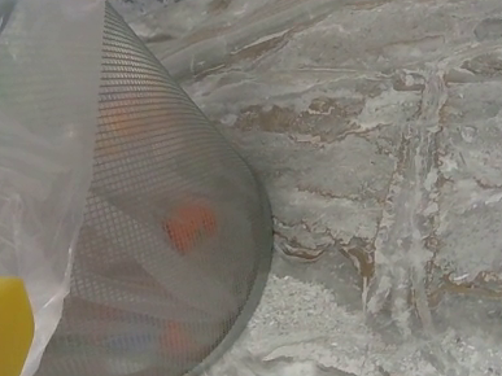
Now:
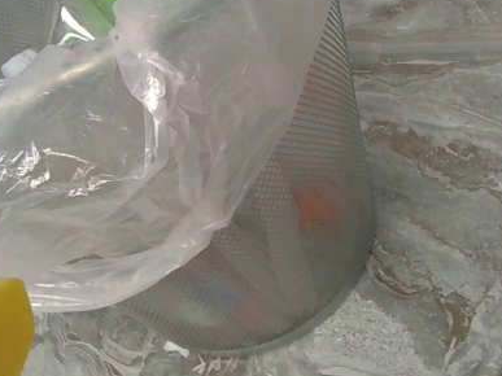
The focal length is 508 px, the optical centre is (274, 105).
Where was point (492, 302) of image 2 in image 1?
[385, 232]
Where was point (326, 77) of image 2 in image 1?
[139, 106]
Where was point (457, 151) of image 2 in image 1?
[318, 109]
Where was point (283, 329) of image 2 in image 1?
[217, 338]
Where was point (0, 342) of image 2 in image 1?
on the gripper
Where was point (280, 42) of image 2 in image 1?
[39, 112]
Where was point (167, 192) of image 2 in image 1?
out of view
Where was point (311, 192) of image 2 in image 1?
[173, 213]
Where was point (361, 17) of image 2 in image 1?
[199, 17]
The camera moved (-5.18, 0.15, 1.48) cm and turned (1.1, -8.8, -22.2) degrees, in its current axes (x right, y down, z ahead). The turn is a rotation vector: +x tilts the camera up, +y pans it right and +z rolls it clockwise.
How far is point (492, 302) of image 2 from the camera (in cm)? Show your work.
In image 1: (385, 232)
Lens distortion: small
Without the rotation = (385, 232) rotated by (-1.1, 8.8, 22.2) degrees = (407, 297)
Shift in x = 407 - 492 = -85 px
Pixels from centre = 407 - 274 = 133 px
Depth = (focal length × move right - pixels from centre × move ahead) / shift = (508 × (-5.18) - 133 × 1.48) / (-85) = (-2631.44 - 196.84) / (-85) = -2828.28 / (-85) = 33.3 cm
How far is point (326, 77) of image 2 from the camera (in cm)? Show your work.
In image 1: (139, 106)
Lens distortion: small
Without the rotation = (139, 106) rotated by (-1.1, 8.8, 22.2) degrees = (225, 80)
Shift in x = 225 - 326 = -101 px
Pixels from centre = 225 - 274 = -49 px
Depth = (focal length × move right - pixels from centre × move ahead) / shift = (508 × (-5.18) - (-49) × 1.48) / (-101) = (-2631.44 - (-72.52)) / (-101) = -2558.92 / (-101) = 25.3 cm
